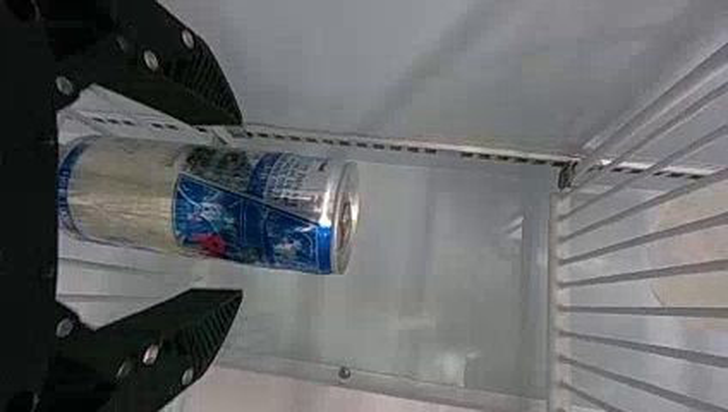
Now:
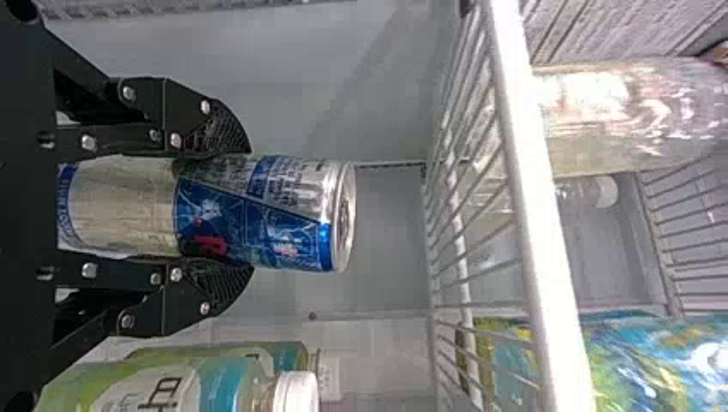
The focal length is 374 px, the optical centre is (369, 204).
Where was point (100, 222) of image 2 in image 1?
moved
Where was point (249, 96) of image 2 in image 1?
out of view
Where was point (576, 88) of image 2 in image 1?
out of view
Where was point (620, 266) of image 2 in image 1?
out of view
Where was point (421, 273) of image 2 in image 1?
[531, 338]
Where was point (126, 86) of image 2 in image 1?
moved
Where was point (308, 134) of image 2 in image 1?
[402, 71]
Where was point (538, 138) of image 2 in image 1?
out of view
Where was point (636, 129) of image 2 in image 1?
out of view
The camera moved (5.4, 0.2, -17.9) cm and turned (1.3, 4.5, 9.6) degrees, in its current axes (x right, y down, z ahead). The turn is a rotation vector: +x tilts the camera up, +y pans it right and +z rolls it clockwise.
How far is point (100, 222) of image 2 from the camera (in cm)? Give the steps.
Match in image 1: it moved, so can't triangulate
Depth by eye ≈ 15.3 cm
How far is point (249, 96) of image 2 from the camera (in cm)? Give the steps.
Match in image 1: out of view, so can't triangulate
Depth by eye ≈ 31.8 cm
